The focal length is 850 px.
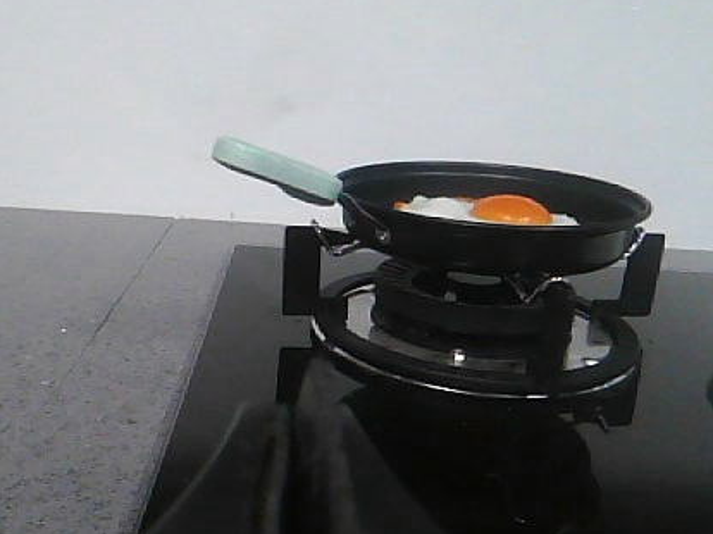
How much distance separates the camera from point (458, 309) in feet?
1.410

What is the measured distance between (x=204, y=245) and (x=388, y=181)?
0.202m

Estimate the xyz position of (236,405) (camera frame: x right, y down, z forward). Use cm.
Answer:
(-5.4, 6.3, 38.1)

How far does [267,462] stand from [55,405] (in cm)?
30.5

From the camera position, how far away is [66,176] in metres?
0.722

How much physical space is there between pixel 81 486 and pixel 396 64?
1.603ft

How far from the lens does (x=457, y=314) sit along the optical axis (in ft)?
1.411

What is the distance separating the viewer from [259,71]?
705 millimetres

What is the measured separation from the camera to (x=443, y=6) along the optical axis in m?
0.699

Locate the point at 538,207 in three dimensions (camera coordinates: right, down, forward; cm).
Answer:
(9.8, -3.2, 47.0)

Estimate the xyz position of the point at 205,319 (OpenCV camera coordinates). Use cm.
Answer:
(-8.9, 3.1, 49.6)

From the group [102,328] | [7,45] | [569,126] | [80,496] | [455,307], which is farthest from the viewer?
[569,126]

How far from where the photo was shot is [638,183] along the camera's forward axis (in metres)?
0.753

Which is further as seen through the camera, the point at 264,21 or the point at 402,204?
the point at 264,21

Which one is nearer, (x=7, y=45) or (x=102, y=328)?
(x=102, y=328)

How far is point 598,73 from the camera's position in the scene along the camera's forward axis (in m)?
0.722

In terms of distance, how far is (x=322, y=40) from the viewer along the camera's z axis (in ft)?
2.299

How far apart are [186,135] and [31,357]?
33.4 centimetres

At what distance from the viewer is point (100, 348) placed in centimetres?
44.1

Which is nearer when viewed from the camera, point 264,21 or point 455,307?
point 455,307

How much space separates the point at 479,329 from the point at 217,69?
14.97 inches

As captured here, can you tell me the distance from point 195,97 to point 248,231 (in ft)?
0.399

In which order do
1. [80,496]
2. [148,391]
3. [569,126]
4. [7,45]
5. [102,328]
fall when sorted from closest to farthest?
[80,496] → [148,391] → [102,328] → [7,45] → [569,126]
